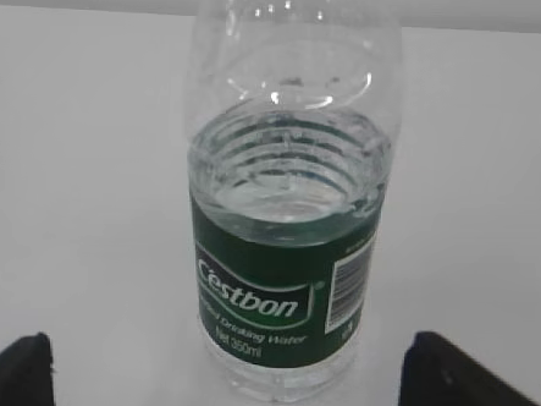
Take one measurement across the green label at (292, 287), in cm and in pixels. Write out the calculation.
Actual size ≈ 5.2 cm
Edges: (198, 281), (363, 293)
Apparent size = √((363 − 198)² + (293 − 281)²) = 165 px
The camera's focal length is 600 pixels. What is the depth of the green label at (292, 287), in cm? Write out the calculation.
Depth = focal length × actual size ÷ apparent size = 600 × 5.2 ÷ 165 = 18.9 cm
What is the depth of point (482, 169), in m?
0.31
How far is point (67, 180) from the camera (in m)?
0.32
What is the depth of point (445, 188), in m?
0.30
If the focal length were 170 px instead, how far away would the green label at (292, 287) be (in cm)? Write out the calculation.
Depth = focal length × actual size ÷ apparent size = 170 × 5.2 ÷ 165 = 5.4 cm
